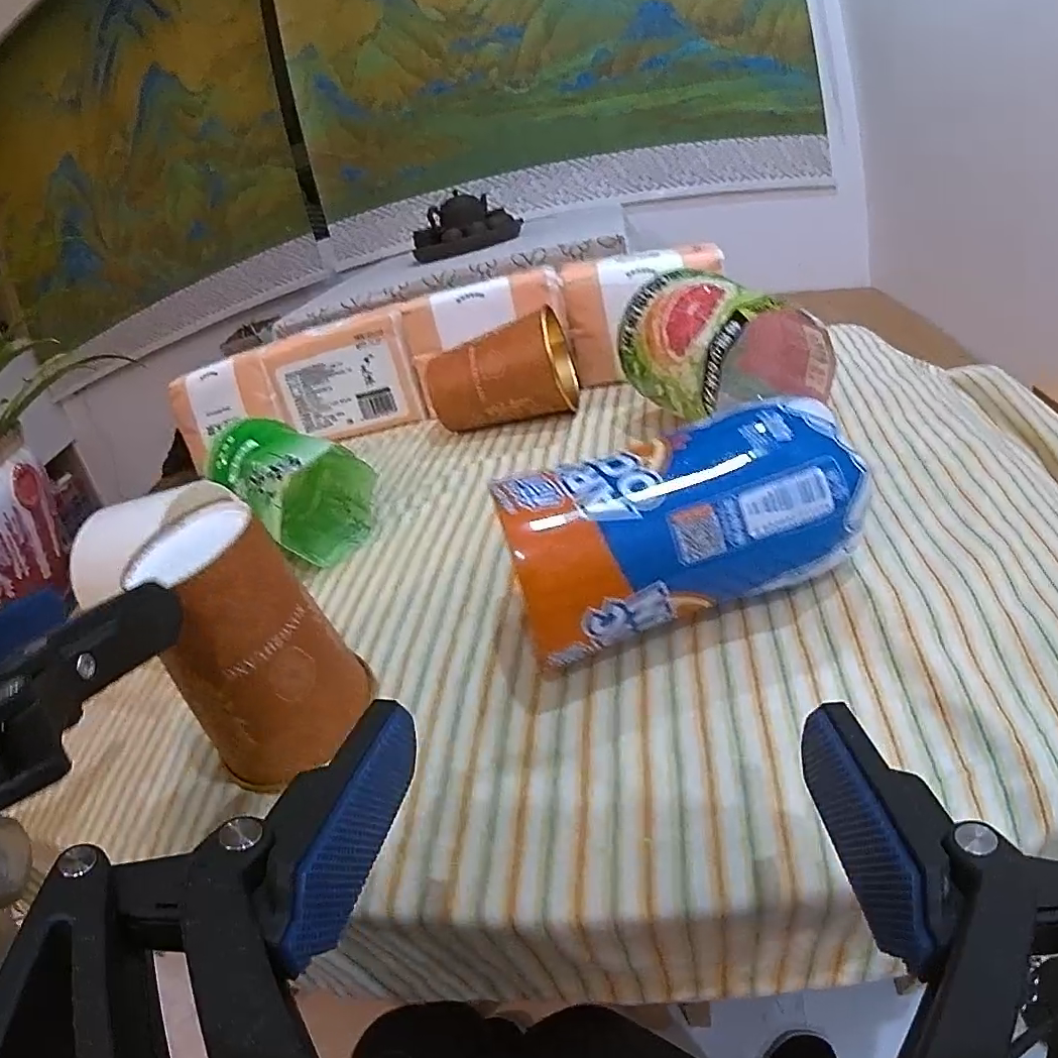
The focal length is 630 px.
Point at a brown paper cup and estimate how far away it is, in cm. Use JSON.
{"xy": [515, 373], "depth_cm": 35.8}
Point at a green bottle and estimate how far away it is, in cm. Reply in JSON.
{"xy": [309, 487], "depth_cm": 27.4}
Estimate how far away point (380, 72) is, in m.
1.266
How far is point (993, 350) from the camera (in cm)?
104.7
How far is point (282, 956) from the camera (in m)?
0.055
